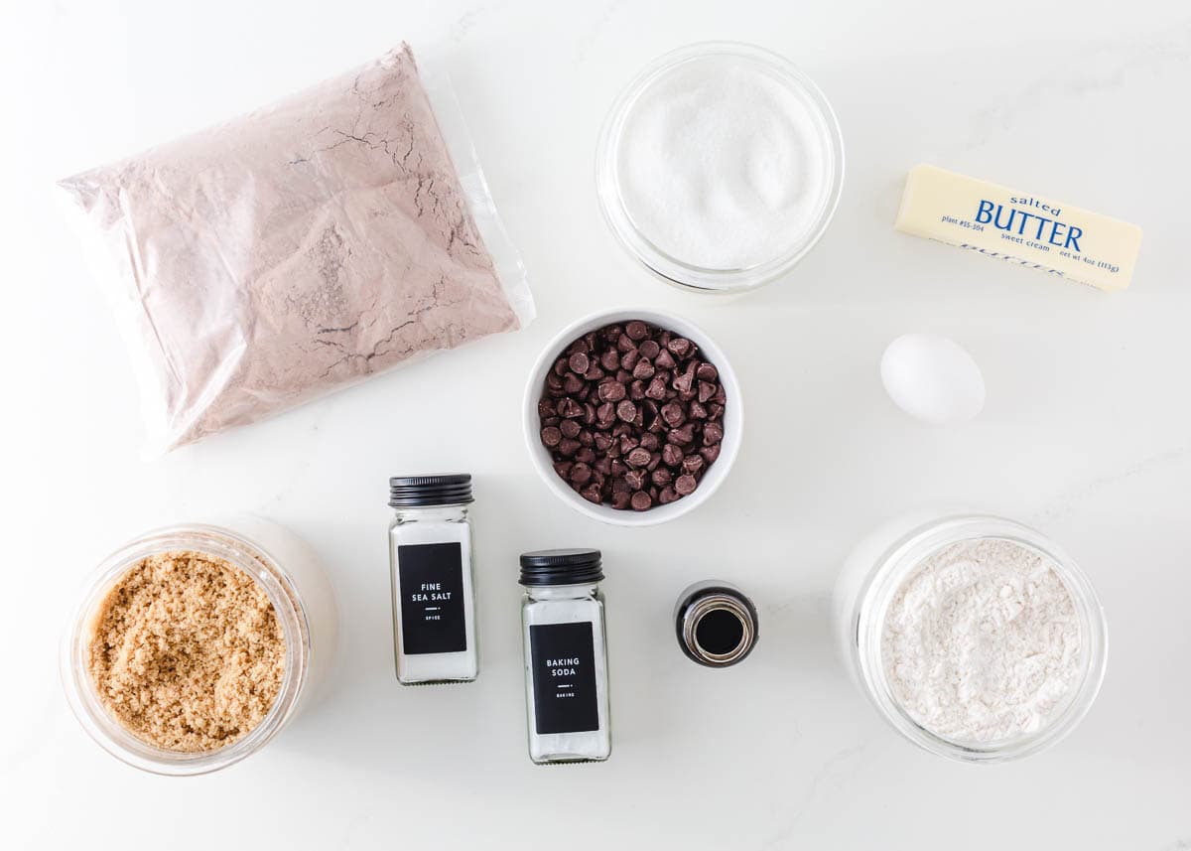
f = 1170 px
The white ceramic bowl at (713, 471) lies at a distance from the plastic bag of cake mix at (299, 249) of about 22.9 cm.
The true width of the glass jar of flour at (971, 635) is 11.3 cm.
A gripper closing on the glass spice jar at (566, 656) needs an opening of about 4.0 cm.
